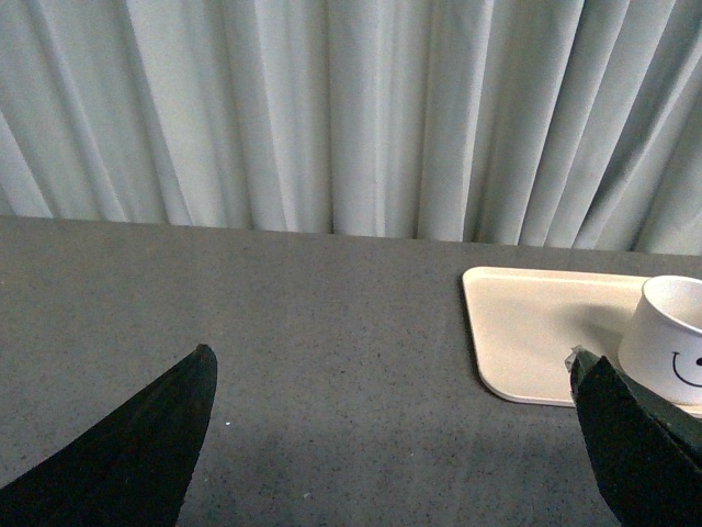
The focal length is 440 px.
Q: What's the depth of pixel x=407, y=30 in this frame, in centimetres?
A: Approximately 54.1 centimetres.
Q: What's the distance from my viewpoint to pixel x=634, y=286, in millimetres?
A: Approximately 567 millimetres.
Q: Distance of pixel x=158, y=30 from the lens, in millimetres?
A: Approximately 535 millimetres.
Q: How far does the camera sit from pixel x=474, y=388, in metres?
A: Approximately 0.413 metres.
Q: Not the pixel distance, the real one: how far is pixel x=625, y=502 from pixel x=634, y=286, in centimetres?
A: Approximately 58.1 centimetres.
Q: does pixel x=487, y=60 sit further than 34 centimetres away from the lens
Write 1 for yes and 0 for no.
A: 1
